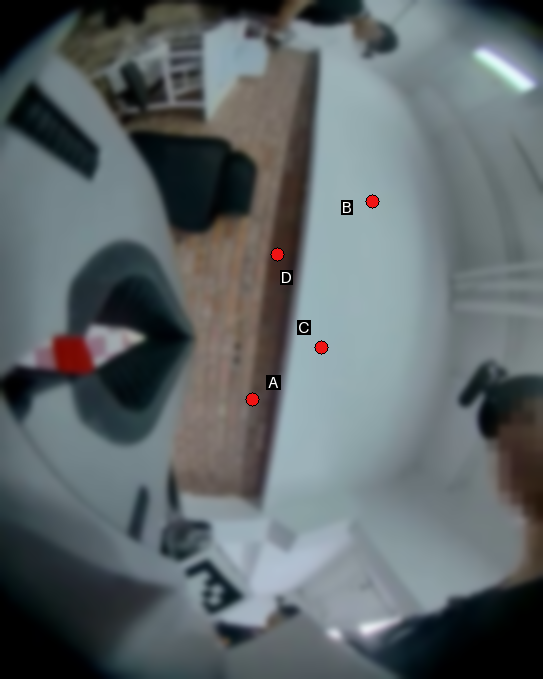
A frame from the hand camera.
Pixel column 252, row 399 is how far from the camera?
~872 millimeters
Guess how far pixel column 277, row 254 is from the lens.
~785 millimeters
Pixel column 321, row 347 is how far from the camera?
~758 millimeters
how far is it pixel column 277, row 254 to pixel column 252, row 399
~762 millimeters
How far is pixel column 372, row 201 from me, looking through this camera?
~703 millimeters
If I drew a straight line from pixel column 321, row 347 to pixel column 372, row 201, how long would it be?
~900 millimeters
